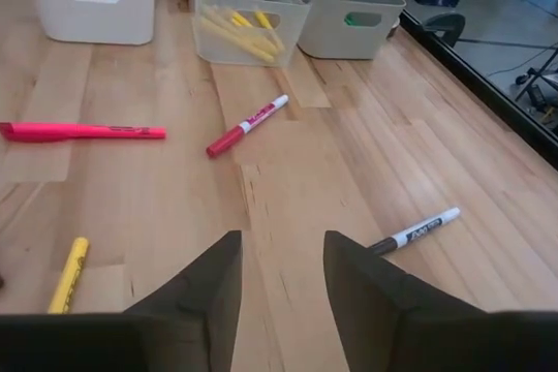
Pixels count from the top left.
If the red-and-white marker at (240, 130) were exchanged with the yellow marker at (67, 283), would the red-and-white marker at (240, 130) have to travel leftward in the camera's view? yes
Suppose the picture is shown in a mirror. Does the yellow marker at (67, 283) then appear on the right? yes
